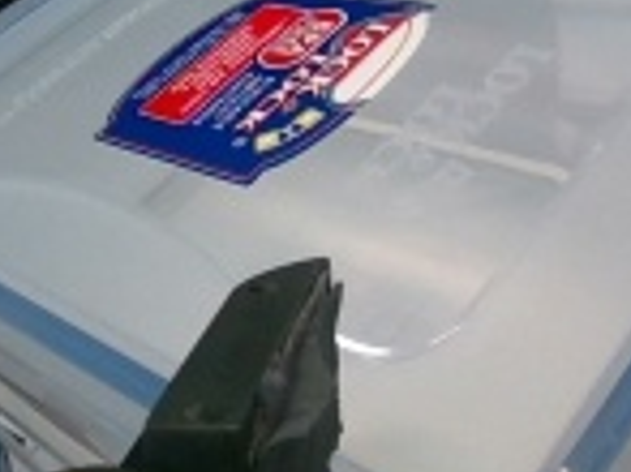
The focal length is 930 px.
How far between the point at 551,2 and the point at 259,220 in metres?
0.066

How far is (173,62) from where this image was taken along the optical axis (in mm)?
197

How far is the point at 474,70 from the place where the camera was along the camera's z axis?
15.8cm

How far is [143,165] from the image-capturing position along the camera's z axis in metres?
0.173

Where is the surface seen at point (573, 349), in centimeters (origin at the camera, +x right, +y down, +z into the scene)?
(3.1, 1.4, 11.0)

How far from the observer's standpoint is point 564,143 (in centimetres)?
13.7

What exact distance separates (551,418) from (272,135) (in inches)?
3.13

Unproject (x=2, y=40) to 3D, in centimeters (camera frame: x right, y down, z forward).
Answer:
(-7.1, -4.5, 23.3)

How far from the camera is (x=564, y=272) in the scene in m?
0.119

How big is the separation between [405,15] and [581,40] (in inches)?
1.49

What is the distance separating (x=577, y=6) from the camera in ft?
0.528

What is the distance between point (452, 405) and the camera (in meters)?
0.111

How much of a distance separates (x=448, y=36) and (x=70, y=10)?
104 millimetres

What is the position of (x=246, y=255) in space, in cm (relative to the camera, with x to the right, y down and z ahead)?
(-1.0, 0.3, 14.5)

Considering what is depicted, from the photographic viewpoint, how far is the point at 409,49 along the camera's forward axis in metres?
0.169

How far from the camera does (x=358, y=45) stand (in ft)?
0.578
